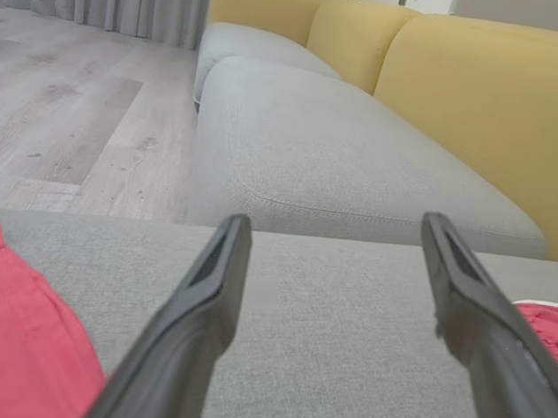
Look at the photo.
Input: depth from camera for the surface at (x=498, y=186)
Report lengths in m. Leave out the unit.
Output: 0.862
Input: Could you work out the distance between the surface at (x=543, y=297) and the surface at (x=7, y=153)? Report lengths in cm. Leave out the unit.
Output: 128.5
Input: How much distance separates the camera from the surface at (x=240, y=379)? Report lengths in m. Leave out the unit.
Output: 0.227
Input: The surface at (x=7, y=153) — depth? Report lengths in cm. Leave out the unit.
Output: 120.8
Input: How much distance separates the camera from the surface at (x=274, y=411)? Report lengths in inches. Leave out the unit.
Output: 8.4
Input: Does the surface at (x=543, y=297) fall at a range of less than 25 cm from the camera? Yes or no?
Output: No.
